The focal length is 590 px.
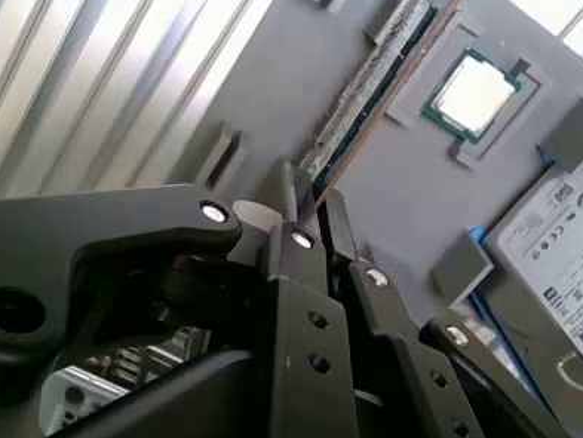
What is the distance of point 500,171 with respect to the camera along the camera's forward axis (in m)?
0.323

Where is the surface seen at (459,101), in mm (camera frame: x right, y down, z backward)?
(83, -58, -292)

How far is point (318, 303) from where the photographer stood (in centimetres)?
9.6

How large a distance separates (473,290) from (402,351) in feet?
0.795

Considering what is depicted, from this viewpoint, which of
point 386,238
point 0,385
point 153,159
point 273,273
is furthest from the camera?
point 386,238

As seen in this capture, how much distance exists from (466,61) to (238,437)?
25.1 cm

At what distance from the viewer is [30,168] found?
0.313m

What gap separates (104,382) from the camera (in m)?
0.314

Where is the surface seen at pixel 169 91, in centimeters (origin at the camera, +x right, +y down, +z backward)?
(-6.2, -6.5, -29.8)

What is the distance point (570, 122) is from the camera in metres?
0.304

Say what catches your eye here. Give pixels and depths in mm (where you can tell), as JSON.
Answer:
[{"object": "processor chip", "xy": [472, 92], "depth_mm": 291}, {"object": "ram", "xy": [377, 76]}, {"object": "grey fixture", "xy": [294, 49], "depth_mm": 287}]

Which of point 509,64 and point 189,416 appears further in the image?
point 509,64

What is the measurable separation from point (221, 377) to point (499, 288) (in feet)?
0.839

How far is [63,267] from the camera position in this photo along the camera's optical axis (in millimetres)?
75

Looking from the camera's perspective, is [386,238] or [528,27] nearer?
[528,27]

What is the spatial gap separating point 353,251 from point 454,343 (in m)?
0.032

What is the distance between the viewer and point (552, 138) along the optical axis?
31.0 centimetres

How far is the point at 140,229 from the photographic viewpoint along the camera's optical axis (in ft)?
0.302
